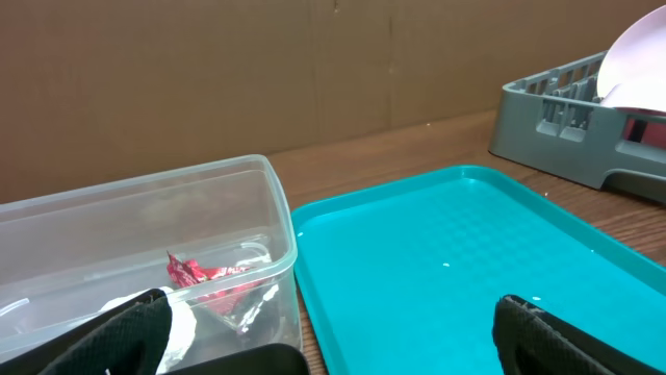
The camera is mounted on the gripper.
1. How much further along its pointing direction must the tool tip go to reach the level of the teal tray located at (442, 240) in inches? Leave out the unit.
9.4
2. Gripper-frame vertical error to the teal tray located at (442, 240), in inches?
down by 5.6
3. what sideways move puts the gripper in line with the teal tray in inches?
right by 4.8
